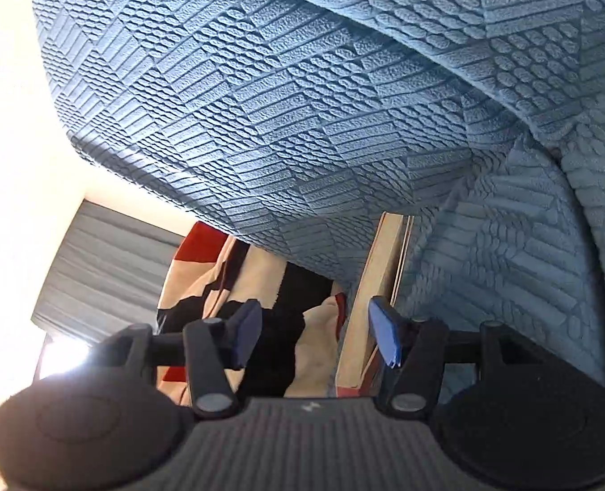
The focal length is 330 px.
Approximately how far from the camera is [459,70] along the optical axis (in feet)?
0.526

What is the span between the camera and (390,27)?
0.152 meters

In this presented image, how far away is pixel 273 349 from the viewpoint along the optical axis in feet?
1.419

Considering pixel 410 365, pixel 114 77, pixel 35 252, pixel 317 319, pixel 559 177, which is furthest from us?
pixel 35 252

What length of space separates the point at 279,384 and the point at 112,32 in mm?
452

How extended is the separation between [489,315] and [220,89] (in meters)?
0.277

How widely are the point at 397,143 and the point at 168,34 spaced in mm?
216

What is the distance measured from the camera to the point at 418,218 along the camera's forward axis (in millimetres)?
321

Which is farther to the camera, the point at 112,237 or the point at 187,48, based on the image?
the point at 112,237

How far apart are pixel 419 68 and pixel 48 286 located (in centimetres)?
347.9

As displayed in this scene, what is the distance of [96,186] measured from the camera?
2.755 m

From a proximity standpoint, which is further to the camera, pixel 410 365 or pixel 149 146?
pixel 149 146

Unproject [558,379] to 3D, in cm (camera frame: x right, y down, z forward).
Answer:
(5.5, 3.0, 5.2)

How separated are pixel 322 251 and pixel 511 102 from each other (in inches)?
12.08

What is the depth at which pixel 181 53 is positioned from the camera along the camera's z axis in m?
0.233

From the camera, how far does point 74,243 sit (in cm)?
275.7

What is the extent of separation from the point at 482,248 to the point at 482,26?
15.4 centimetres

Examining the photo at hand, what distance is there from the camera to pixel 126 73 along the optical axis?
0.270 metres

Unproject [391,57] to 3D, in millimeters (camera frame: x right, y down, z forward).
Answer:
(58, -123, 187)

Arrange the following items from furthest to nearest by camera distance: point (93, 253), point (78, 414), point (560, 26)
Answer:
point (93, 253) > point (560, 26) > point (78, 414)

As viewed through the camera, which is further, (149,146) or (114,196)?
(114,196)

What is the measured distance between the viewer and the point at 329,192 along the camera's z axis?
13.50 inches

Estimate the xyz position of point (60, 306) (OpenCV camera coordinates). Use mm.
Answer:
(-2294, 612, 2487)
